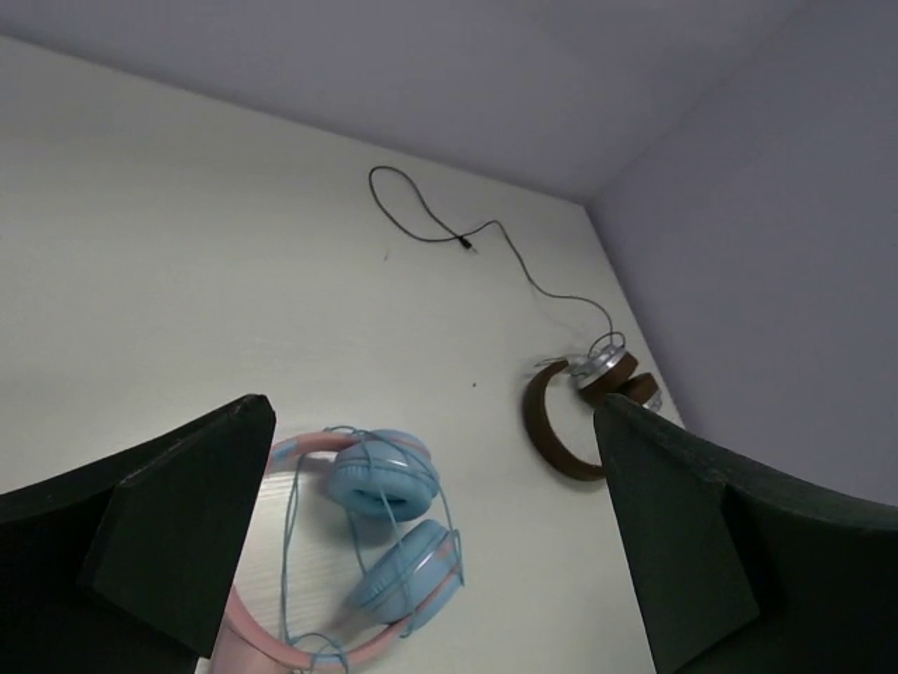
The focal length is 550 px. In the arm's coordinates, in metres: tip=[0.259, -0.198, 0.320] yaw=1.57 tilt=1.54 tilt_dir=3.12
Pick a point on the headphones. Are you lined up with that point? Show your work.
Headphones: pixel (382, 478)
Where the gripper would land if lowered vertically: (190, 612)
Offset right in the image ≈ 0.101 m
Offset up in the image ≈ 0.092 m
Image right, in the arm's axes = (cos(yaw), sin(yaw)) = (cos(1.57), sin(1.57)) = (0.001, 1.000)
Image up, in the arm's axes = (-sin(yaw), cos(yaw)) = (-1.000, 0.001)
Move = offset right × image right + offset up × image up = 0.101 × (0.001, 1.000) + 0.092 × (-1.000, 0.001) = (-0.092, 0.101) m
New position = tip + move = (0.259, -0.198) + (-0.092, 0.101) = (0.167, -0.097) m
Length of the move = √((-0.092)² + 0.101²) = 0.137 m
Lined up (within 0.02 m)? 0.137 ≥ 0.02, so no
